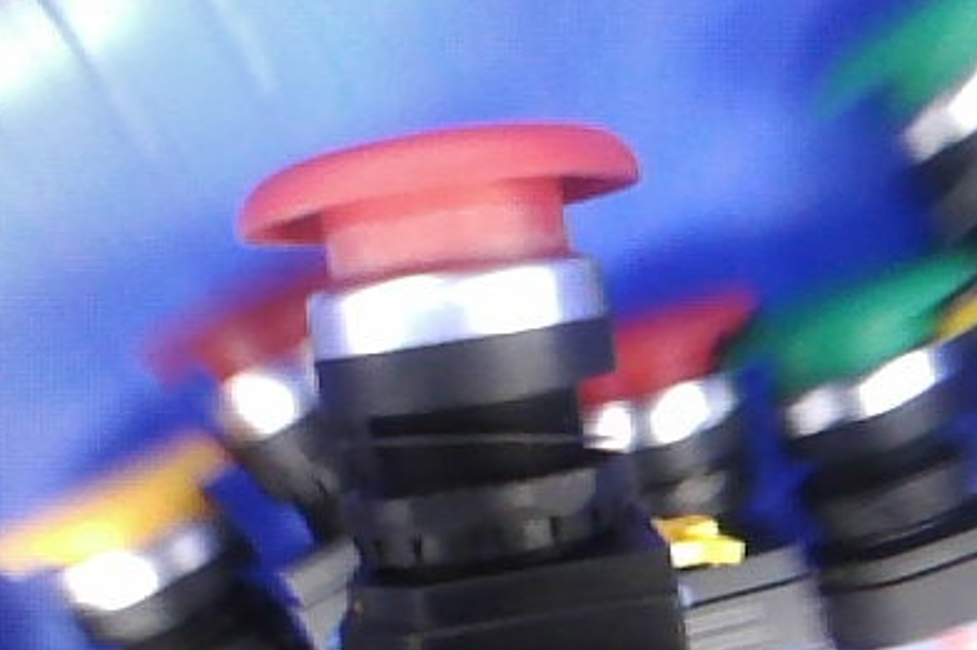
If a cloth were dragged sideways across the view toward the right, which would be the final one it met, the tipped-over red button located at (469, 195) or the green button located at (930, 48)? Answer: the green button
Which way, rightward or leftward in the camera's view, must the tipped-over red button located at (469, 195) be slid to knock into the green button located at (930, 48)? Answer: rightward
